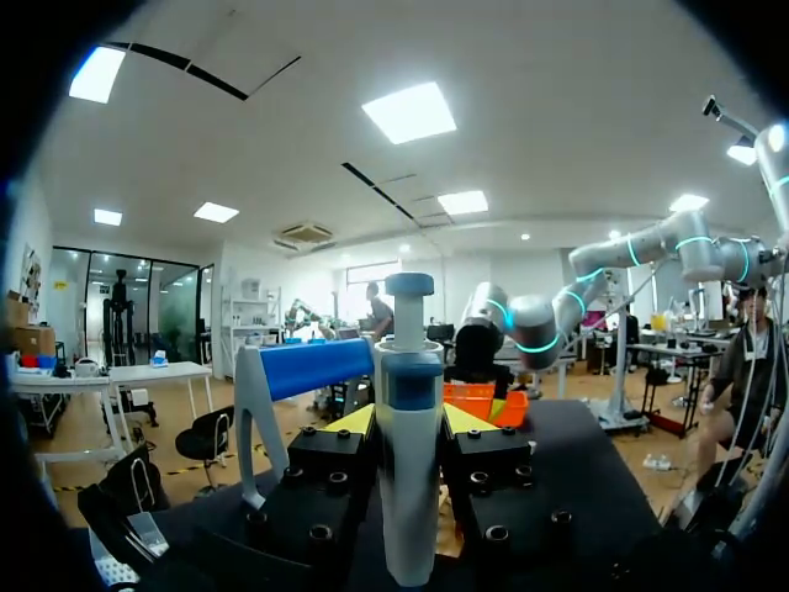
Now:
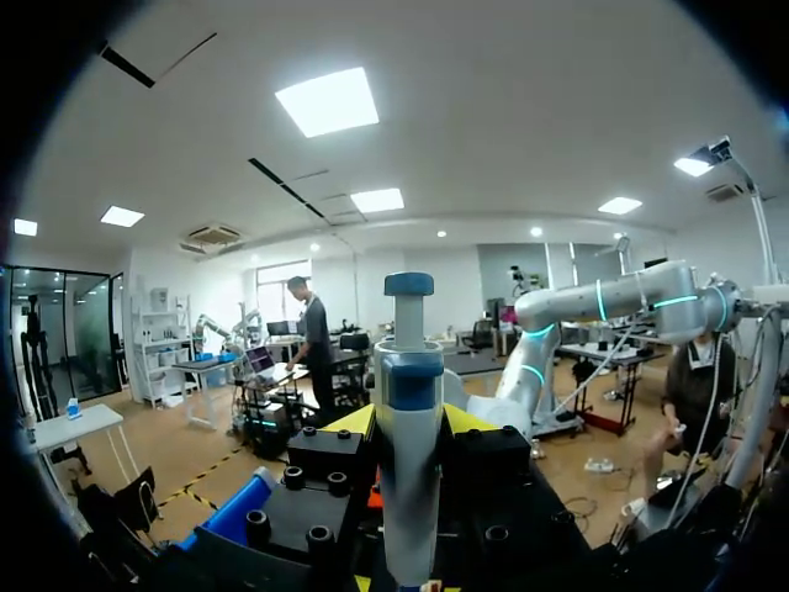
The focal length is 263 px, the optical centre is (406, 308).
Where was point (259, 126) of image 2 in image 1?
[350, 134]
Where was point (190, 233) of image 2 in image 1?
[284, 231]
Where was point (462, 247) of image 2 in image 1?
[546, 250]
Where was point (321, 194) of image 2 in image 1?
[410, 196]
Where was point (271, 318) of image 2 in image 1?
[361, 315]
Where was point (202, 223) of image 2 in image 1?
[296, 222]
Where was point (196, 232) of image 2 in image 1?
[290, 230]
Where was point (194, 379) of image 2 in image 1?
hidden
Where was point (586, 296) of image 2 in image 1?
[619, 244]
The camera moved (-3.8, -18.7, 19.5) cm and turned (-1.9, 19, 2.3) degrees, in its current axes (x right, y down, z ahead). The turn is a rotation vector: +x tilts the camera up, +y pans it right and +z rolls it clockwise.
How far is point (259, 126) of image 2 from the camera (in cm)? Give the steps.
Same point in image 1: (350, 134)
Lens distortion: too large to triangulate
Depth by eye ≈ 133.2 cm
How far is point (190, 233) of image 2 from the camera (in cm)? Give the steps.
Same point in image 1: (284, 231)
Lens distortion: too large to triangulate
Depth by eye ≈ 282.5 cm
